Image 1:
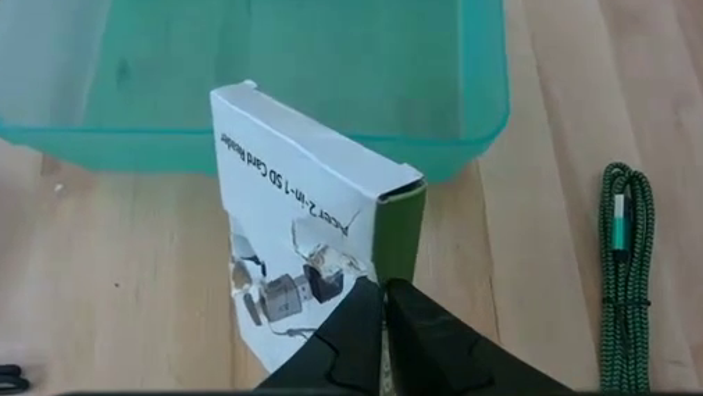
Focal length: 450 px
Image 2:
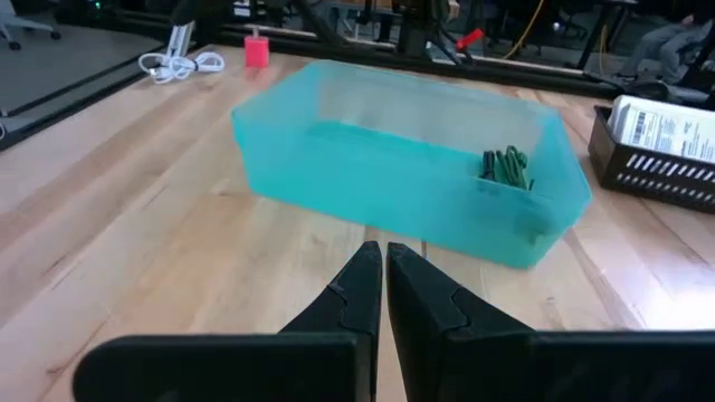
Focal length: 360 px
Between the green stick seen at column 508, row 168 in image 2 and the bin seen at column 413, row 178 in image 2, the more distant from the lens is the green stick.
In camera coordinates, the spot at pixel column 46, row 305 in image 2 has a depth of 19.7 centimeters.
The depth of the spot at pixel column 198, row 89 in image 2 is 46.9 centimeters.
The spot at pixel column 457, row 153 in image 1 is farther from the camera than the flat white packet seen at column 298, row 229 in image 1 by 8.8 centimeters.
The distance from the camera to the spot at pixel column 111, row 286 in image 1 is 24.3 centimeters.
